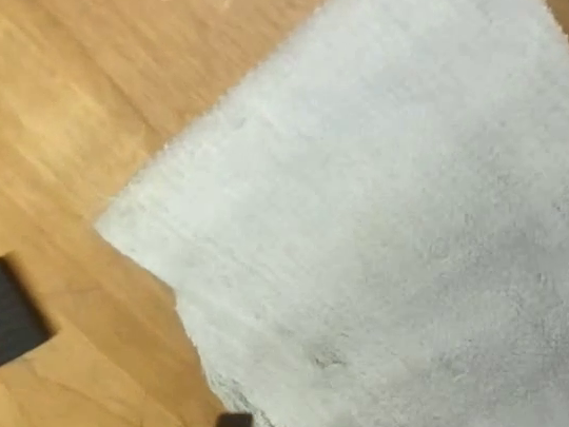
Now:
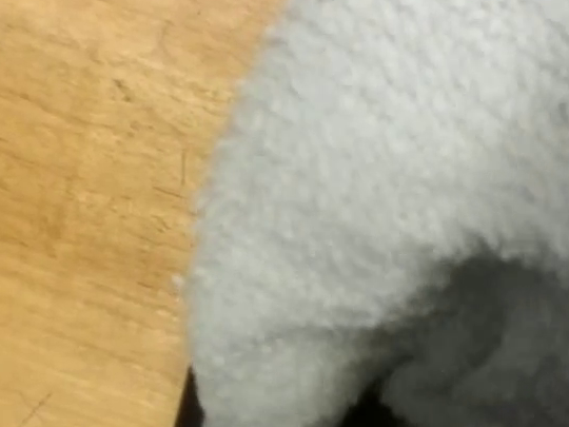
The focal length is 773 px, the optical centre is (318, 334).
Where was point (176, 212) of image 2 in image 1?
out of view
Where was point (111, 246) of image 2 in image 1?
out of view
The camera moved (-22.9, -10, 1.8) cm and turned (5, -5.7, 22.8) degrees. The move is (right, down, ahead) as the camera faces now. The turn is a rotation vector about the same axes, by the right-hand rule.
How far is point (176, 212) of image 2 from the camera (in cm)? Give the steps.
Same point in image 1: out of view, so can't triangulate
Depth by eye ~ 27.0 cm
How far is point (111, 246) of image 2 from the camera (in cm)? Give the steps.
Same point in image 1: out of view, so can't triangulate
Depth by eye ~ 27.4 cm
